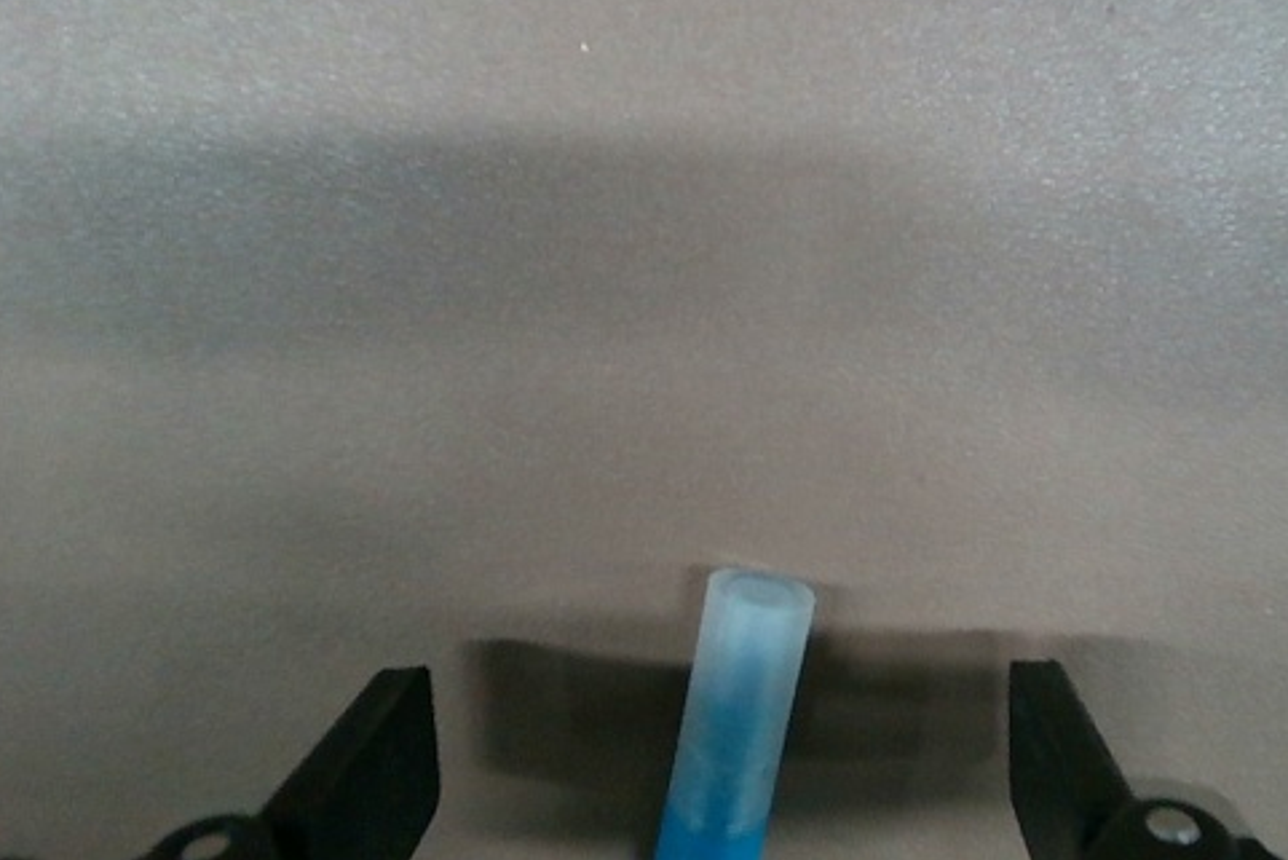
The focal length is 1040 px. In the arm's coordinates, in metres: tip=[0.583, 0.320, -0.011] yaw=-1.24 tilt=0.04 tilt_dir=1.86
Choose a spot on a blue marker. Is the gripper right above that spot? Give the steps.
Blue marker: pixel (727, 759)
Spot straight below the gripper: (722, 687)
Offset right in the picture ≈ 0.002 m
Offset up in the picture ≈ -0.003 m
Picture right, in the arm's axes = (cos(yaw), sin(yaw)) = (cos(-1.24), sin(-1.24)) = (0.325, -0.946)
Picture up, in the arm's axes = (-sin(yaw), cos(yaw)) = (0.946, 0.325)
Move = offset right · picture right + offset up · picture up = 0.002 · (0.325, -0.946) + (-0.003) · (0.946, 0.325) = (-0.002, -0.003) m
Goal = tip + move = (0.583, 0.320) + (-0.002, -0.003) = (0.581, 0.317) m
Distance to move = √((-0.002)² + (-0.003)²) = 0.004 m
Lined up (within 0.02 m)? 0.004 < 0.02, so yes
